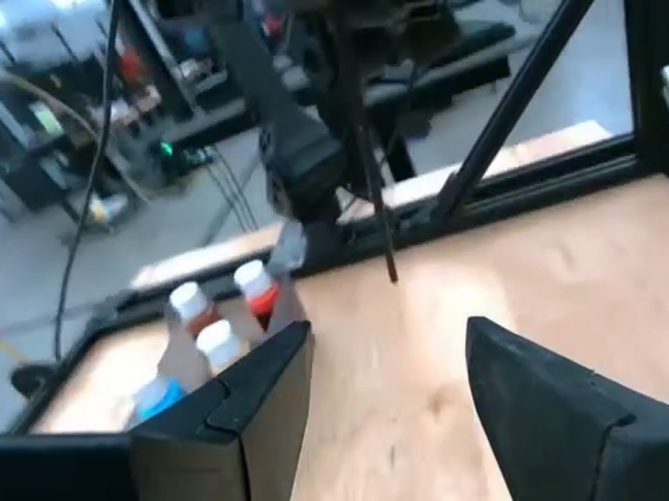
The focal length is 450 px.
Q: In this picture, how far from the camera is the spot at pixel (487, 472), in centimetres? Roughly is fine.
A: Approx. 28 cm.
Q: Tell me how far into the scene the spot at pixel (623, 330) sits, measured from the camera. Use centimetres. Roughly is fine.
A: Approx. 32 cm.
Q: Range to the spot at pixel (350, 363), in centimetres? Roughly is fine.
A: Approx. 41 cm.
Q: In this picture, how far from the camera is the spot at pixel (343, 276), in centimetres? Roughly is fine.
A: Approx. 54 cm.
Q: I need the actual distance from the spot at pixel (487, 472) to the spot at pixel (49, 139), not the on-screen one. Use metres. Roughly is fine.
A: Approx. 4.98 m.
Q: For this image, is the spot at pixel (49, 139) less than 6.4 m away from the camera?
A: Yes.
